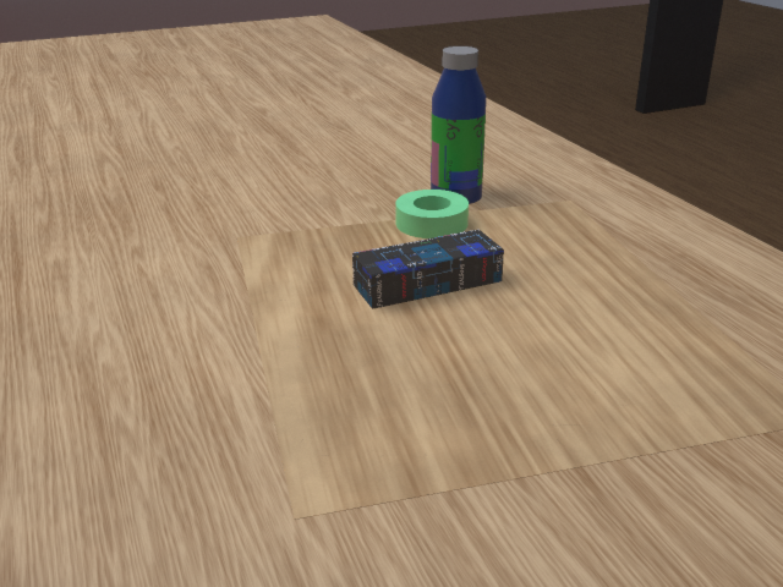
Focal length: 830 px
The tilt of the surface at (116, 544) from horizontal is 0 deg.
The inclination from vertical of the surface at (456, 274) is 0 deg.
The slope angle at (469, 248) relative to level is 1 deg.
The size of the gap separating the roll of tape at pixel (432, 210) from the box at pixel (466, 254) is 4.9 cm.
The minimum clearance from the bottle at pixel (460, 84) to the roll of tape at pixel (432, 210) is 1.4 cm.
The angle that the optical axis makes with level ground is 29 deg.
